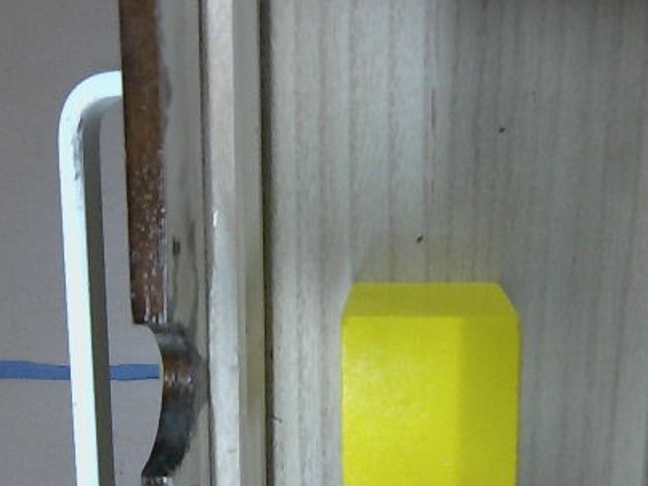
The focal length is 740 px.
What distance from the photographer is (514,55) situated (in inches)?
9.19

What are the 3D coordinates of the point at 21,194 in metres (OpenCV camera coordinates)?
(-0.151, -0.024, 0.381)

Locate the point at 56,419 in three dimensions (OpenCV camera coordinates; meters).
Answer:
(-0.139, 0.092, 0.398)

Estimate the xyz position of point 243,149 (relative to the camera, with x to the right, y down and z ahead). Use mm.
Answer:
(-23, -27, 218)

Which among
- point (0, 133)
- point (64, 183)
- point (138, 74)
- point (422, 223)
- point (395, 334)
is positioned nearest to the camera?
point (138, 74)

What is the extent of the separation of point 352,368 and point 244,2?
0.108 m

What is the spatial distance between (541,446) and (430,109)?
121 mm

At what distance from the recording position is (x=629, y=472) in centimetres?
25.1

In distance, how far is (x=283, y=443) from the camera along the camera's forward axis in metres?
0.259

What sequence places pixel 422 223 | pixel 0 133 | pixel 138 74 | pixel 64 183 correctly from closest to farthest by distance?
1. pixel 138 74
2. pixel 64 183
3. pixel 422 223
4. pixel 0 133

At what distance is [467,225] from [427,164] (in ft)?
0.079

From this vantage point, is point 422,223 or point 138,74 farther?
point 422,223

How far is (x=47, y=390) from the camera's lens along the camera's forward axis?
0.396 metres

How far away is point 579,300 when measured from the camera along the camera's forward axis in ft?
0.799

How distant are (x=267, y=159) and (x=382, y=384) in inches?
3.37

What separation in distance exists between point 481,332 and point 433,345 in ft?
0.044

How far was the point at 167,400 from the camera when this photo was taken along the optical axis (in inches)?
8.13

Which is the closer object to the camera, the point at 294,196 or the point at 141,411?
the point at 294,196

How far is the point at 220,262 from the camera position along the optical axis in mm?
211

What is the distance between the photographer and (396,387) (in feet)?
0.660

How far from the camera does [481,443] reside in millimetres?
202
